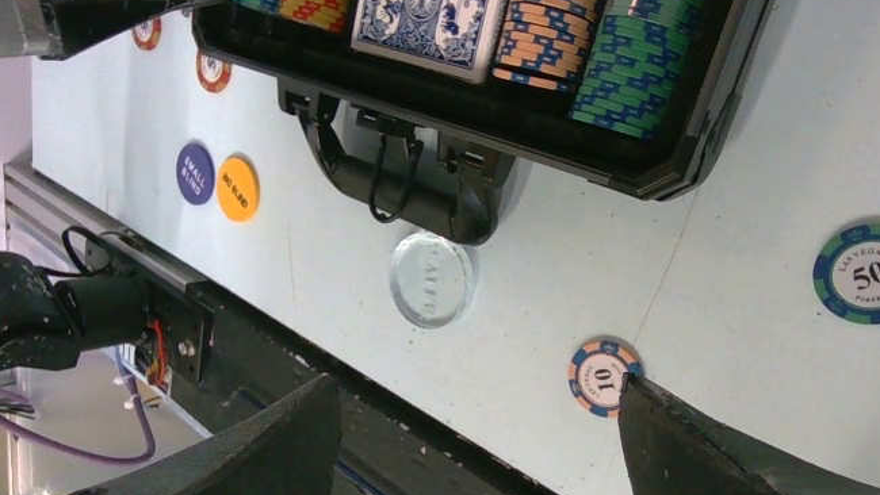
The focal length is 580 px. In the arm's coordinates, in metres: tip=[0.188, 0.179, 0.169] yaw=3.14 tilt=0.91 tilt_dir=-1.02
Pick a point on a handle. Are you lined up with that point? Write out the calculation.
Handle: at (454, 217)
Spot straight below the gripper: (666, 313)
Error right in the picture ≈ -0.106 m
Error up in the picture ≈ 0.047 m
Picture right, in the arm's axes = (cos(yaw), sin(yaw)) = (cos(3.14), sin(3.14)) = (-1.000, 0.002)
Picture up, in the arm's axes = (-sin(yaw), cos(yaw)) = (-0.002, -1.000)
Move = error right × picture right + error up × picture up = -0.106 × (-1.000, 0.002) + 0.047 × (-0.002, -1.000) = (0.106, -0.047) m
Target = tip + move = (0.188, 0.179) + (0.106, -0.047) = (0.294, 0.132) m
Distance to move = √(0.106² + (-0.047)²) = 0.116 m
Lined up (within 0.02 m)? 0.116 ≥ 0.02, so no
